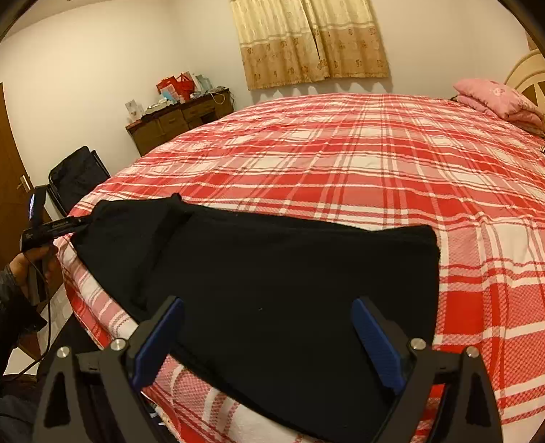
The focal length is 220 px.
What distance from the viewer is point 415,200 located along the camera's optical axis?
0.203 m

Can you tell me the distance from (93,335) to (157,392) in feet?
0.698

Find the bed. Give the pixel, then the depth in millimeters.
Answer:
[381,171], 269 millimeters

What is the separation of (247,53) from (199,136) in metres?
2.048

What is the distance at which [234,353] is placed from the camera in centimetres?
12.1

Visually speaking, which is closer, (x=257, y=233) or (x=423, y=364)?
(x=423, y=364)

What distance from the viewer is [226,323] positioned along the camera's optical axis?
0.458 feet

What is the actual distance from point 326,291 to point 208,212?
16.8 centimetres

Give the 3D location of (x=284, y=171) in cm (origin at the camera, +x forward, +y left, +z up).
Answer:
(32.9, -1.9, 7.5)

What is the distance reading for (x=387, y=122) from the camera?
1.554ft

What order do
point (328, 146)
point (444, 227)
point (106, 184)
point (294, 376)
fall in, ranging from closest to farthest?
1. point (294, 376)
2. point (444, 227)
3. point (328, 146)
4. point (106, 184)

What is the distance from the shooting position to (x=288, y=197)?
0.263 meters

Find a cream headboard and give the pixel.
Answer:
[529,74]

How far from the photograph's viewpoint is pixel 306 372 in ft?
0.331

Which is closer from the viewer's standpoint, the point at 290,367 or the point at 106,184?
the point at 290,367

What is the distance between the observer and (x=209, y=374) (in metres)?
0.118

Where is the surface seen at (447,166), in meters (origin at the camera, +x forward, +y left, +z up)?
(0.252, -0.268, 0.090)

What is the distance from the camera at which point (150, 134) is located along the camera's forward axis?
1827 mm

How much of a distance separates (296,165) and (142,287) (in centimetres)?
27.5
